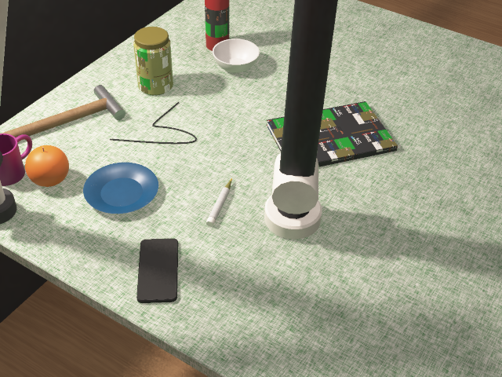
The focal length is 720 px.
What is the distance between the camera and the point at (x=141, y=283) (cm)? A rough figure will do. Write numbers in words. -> One hundred twenty-five centimetres.
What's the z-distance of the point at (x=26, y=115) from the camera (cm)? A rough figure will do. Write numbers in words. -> One hundred fifty-nine centimetres.
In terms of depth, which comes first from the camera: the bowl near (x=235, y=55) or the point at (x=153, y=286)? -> The point at (x=153, y=286).
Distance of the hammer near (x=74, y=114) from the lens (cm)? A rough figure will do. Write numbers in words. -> One hundred fifty-seven centimetres.
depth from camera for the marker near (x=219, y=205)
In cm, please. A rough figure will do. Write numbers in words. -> One hundred thirty-eight centimetres.
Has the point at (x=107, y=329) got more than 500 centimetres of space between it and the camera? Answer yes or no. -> No.
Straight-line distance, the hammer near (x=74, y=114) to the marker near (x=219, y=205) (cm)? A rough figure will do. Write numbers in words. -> Forty-two centimetres.
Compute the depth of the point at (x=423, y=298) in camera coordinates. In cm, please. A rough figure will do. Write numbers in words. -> One hundred twenty-five centimetres.
